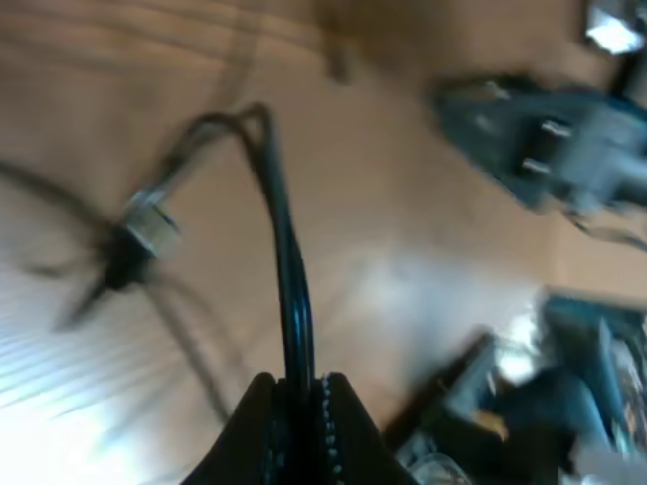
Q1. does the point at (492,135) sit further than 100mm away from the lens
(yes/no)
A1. yes

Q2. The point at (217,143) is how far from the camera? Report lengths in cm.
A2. 27.9cm or so.

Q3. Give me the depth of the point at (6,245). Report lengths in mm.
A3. Its depth is about 197mm.

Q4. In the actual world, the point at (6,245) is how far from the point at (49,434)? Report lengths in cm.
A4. approx 10.2cm

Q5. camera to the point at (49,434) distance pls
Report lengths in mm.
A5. It's roughly 221mm from the lens.

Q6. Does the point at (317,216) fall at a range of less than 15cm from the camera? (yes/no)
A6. no

